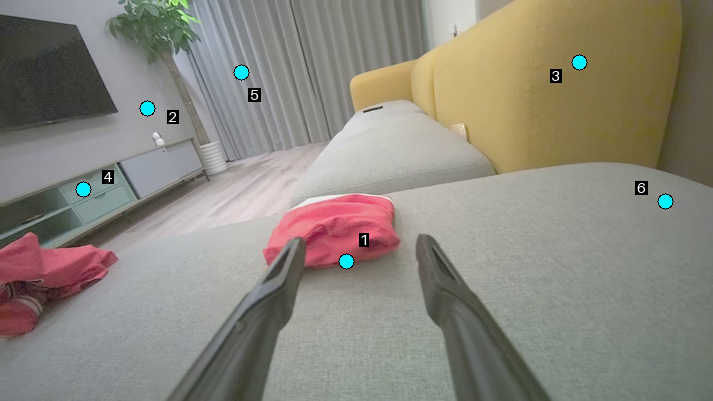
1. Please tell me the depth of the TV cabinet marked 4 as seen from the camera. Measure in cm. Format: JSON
{"answer_cm": 183.5}
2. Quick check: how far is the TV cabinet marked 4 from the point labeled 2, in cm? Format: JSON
{"answer_cm": 142.7}
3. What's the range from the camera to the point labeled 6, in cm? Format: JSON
{"answer_cm": 29.6}
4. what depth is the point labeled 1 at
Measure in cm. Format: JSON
{"answer_cm": 31.1}
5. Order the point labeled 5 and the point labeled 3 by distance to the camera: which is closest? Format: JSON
{"answer": "point labeled 3"}
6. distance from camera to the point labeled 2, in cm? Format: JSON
{"answer_cm": 283.0}
